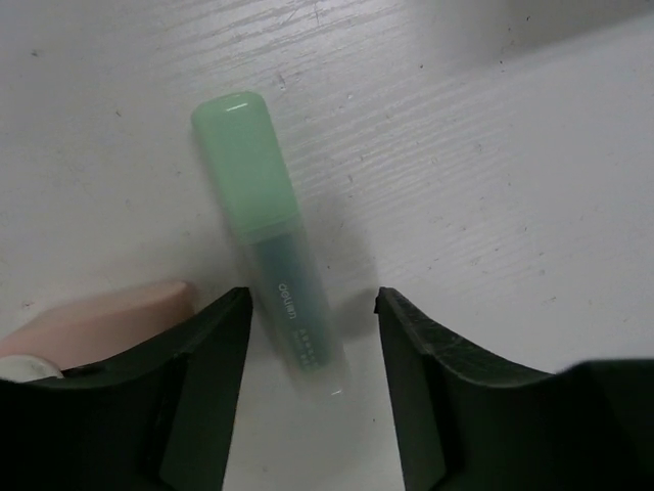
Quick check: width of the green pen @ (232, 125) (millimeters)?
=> 24
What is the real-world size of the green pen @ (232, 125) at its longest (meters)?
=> 0.110
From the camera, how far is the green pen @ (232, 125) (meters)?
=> 0.135
